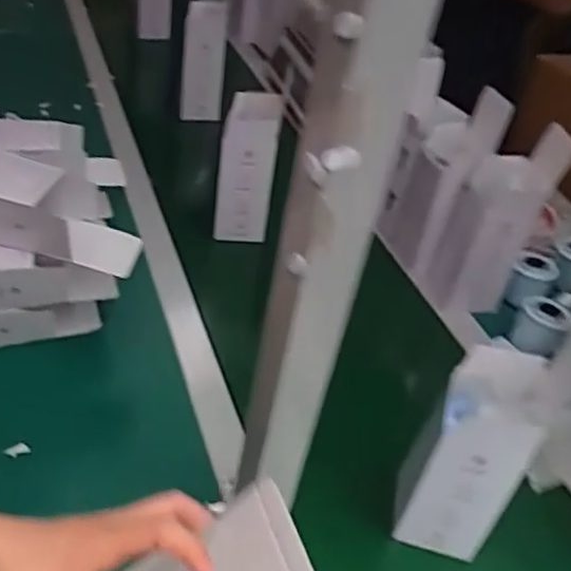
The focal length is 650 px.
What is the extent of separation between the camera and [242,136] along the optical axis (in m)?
0.81

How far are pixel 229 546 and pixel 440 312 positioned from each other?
0.55 m

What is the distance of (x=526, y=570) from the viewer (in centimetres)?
76.3

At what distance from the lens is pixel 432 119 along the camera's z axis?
0.84m

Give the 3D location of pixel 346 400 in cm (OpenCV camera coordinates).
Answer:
(8.7, 16.5, 95.3)

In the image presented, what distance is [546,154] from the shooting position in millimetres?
757

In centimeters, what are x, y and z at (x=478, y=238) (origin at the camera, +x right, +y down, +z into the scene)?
(22.9, -5.7, 78.7)

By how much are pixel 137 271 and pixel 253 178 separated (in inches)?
8.30

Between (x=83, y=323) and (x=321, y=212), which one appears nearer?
(x=321, y=212)

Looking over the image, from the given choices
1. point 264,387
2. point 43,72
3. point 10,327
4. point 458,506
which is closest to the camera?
point 264,387

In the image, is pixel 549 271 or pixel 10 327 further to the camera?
pixel 549 271

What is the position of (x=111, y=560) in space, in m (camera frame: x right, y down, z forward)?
(-0.093, 0.146, 0.348)

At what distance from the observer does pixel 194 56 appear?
1.02 meters

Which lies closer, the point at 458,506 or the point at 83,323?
the point at 458,506

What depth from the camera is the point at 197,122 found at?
116.4 cm

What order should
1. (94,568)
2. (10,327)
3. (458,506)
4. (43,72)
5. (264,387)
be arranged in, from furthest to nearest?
(43,72)
(10,327)
(458,506)
(264,387)
(94,568)

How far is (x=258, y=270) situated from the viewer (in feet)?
3.06

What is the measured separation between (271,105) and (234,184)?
0.381ft

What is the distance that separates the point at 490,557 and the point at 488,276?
0.33 metres

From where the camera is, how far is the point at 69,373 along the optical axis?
686mm

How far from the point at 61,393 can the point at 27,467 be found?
0.265 ft

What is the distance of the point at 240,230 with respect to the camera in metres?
0.91

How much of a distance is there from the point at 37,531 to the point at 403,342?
0.66 m
